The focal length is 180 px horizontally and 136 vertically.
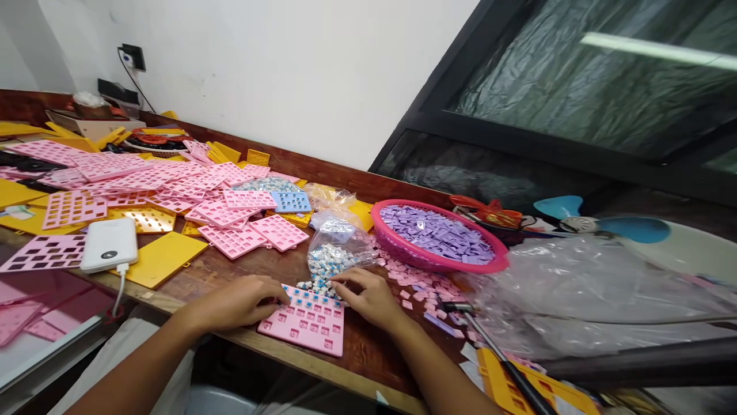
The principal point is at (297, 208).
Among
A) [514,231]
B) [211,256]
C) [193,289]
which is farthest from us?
[514,231]

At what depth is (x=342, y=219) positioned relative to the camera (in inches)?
17.07

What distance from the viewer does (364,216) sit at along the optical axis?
665 mm

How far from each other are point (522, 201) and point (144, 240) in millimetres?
1336

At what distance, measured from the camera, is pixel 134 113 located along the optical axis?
0.804m

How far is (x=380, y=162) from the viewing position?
0.718 metres

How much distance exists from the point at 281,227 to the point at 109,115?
3.105 feet

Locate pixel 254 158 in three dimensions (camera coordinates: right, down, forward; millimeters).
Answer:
(-193, -294, 816)

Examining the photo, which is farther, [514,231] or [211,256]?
[514,231]

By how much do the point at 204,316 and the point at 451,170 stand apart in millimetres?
1004

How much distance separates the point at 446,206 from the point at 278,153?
29.42 inches

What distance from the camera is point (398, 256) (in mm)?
495

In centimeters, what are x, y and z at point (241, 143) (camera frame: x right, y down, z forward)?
(-24.7, -37.7, 79.7)

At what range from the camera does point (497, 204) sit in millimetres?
662

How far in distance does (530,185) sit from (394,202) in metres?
0.587

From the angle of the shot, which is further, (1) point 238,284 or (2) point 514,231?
(2) point 514,231

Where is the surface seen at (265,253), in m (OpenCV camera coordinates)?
(-0.078, 0.147, 0.443)

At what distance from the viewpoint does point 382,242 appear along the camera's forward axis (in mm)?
541

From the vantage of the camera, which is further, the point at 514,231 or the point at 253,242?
the point at 514,231

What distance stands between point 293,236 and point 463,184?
0.805 meters

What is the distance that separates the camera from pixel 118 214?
42.6cm

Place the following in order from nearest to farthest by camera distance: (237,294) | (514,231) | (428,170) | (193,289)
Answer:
(237,294)
(193,289)
(514,231)
(428,170)

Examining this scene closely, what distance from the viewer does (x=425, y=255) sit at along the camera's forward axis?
0.426m
